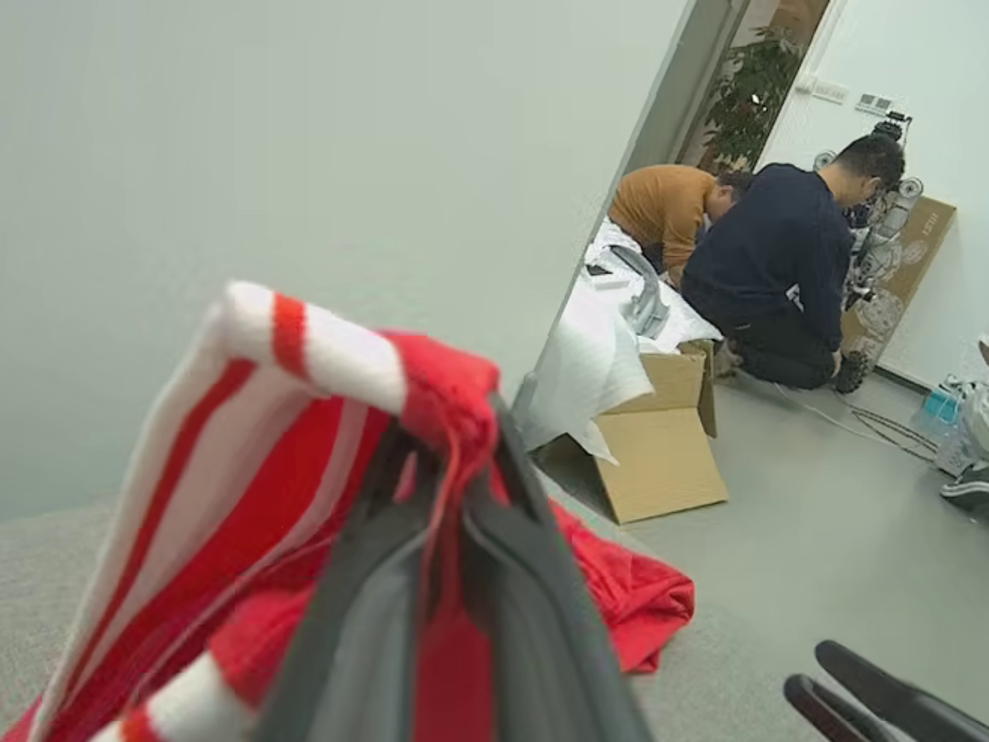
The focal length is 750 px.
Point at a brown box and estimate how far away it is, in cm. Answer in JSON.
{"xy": [899, 262], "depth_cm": 305.6}
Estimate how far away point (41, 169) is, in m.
0.574
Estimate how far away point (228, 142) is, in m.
0.667
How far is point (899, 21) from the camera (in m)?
2.948
